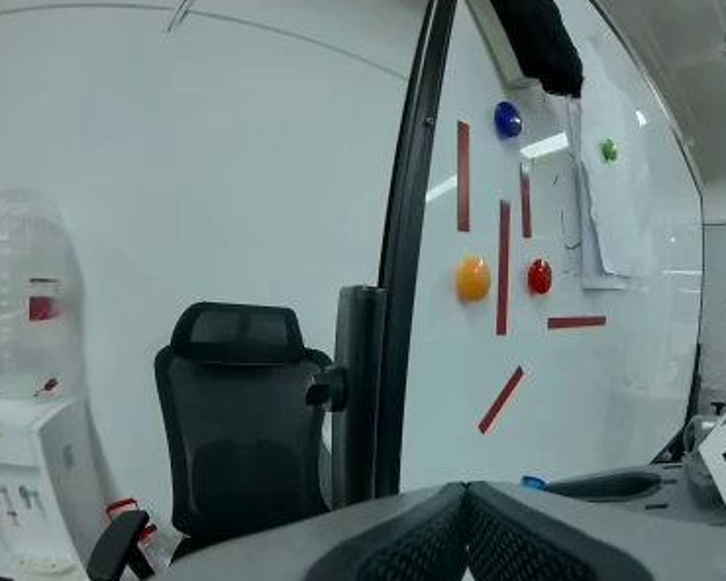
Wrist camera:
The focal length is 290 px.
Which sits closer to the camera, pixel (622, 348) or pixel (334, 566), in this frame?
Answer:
Pixel (334, 566) sits closer.
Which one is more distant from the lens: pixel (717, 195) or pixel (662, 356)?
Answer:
Pixel (717, 195).
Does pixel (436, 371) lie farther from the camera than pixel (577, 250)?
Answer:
No
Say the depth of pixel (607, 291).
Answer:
Estimated at 277 millimetres.
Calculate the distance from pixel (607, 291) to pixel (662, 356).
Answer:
Roughly 354 millimetres.
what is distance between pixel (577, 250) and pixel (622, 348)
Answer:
I get 191 millimetres.
